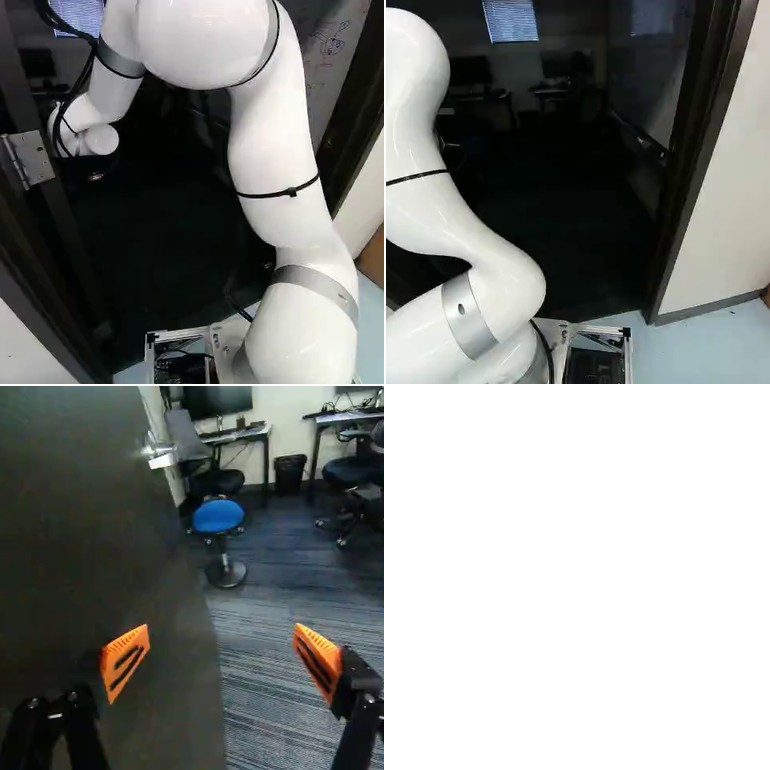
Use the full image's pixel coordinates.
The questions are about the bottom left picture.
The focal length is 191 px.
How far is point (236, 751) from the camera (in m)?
0.792
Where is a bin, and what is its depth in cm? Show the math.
Position in the image: (289, 471)
Edges: (275, 474), (302, 474)
Apparent size = 302 - 275 = 27 px
Physical size: about 32.4 cm
Depth = focal length * physical size / apparent size = 191 * 32.4 / 27 = 229.2 cm
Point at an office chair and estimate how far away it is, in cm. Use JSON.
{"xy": [355, 471], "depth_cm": 133.5}
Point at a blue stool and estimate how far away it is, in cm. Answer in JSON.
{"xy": [219, 515], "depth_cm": 113.7}
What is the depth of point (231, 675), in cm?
101.3
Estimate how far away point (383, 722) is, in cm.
9.9
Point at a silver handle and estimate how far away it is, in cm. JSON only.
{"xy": [161, 454], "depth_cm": 33.0}
